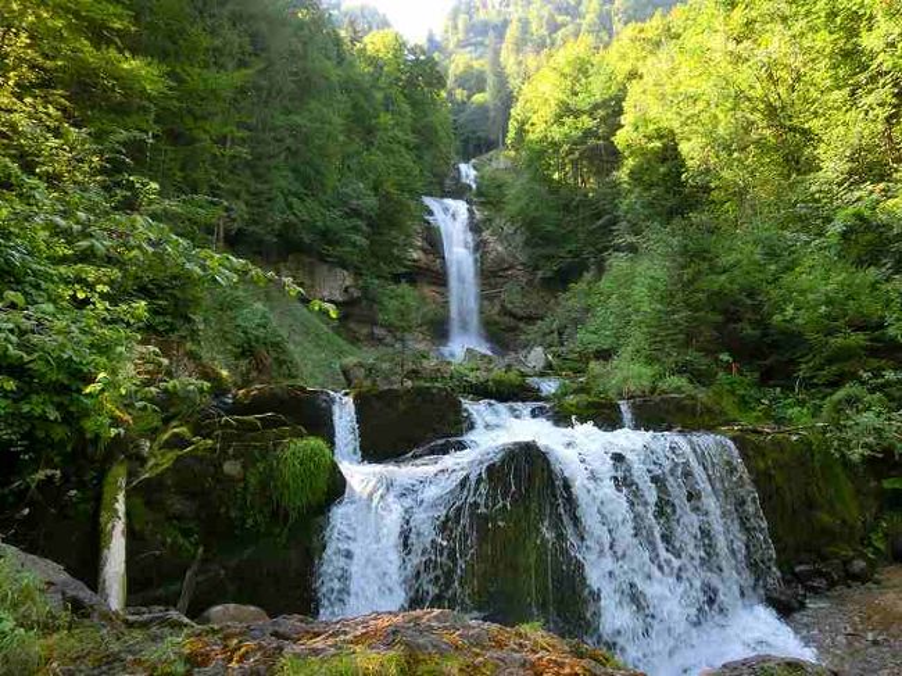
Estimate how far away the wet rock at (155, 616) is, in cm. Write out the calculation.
Opposite edges: (122, 620), (193, 621)
Real size: about 34.5 cm
Size in pixels = sqrt((193 - 122)^2 + (621 - 620)^2) = 71 px
Focal length: about 540 px
Distance from the camera = focal length * real size / size in pixels = 540 * 34.5 / 71 = 262.4 cm
